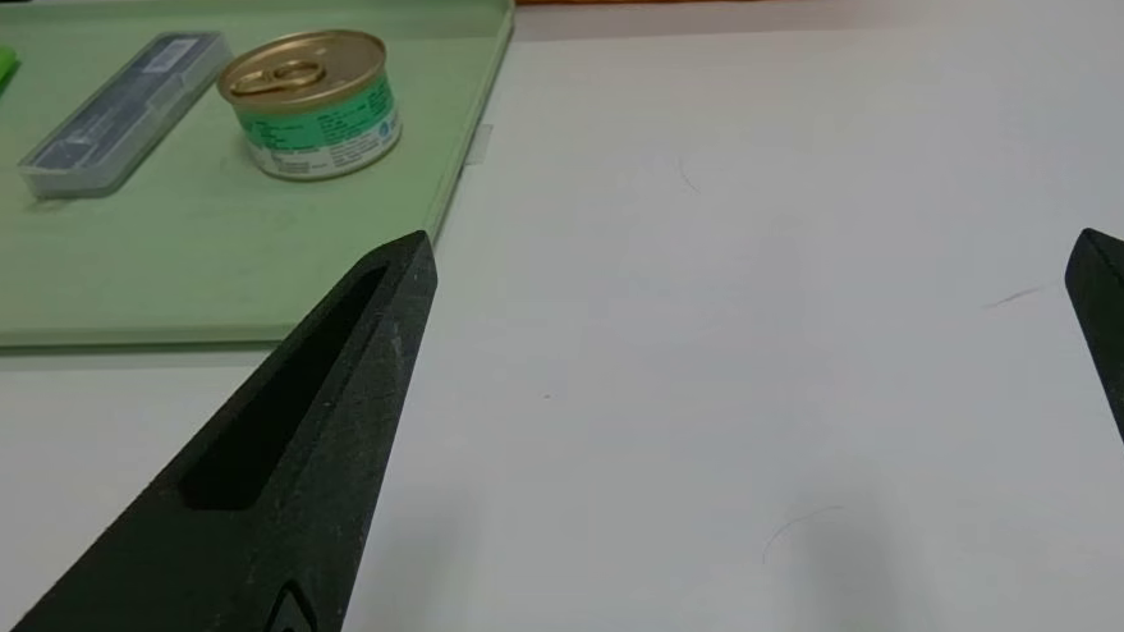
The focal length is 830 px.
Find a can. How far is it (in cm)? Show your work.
Position in the image: (311, 102)
Endpoints: (239, 122), (391, 89)
Size in pixels = sqrt((391 - 239)**2 + (122 - 89)**2) = 156 px
Actual size ~ 5.8 cm
Depth = focal length * actual size / size in pixels = 830 * 5.8 / 156 = 30.9 cm
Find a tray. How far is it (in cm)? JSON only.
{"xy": [171, 262], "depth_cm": 30.0}
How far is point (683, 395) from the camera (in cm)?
24.4
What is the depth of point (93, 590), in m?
0.064
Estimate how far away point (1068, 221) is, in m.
0.297
